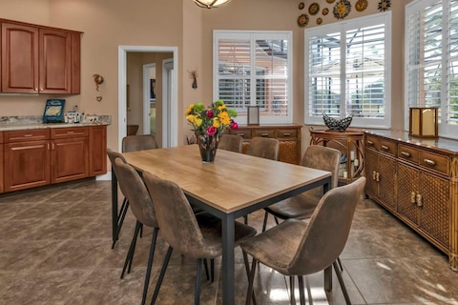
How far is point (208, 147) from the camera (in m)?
2.242
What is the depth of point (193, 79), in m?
4.664
